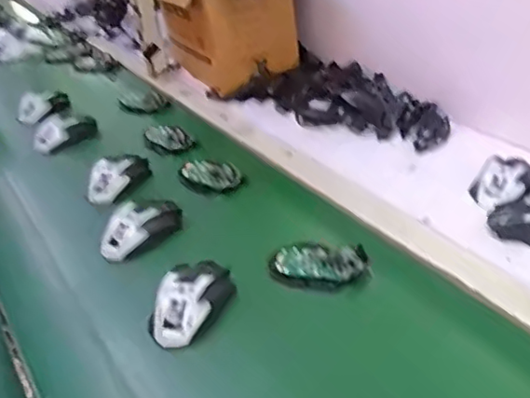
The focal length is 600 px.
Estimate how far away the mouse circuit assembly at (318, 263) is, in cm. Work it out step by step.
Edge pixels: (268, 263), (369, 269)
Actual size ≈ 11.8 cm
Apparent size = sqrt((369 - 268)^2 + (269 - 263)^2) = 101 px
Distance from the camera = focal length * actual size / apparent size = 600 * 11.8 / 101 = 70.1 cm
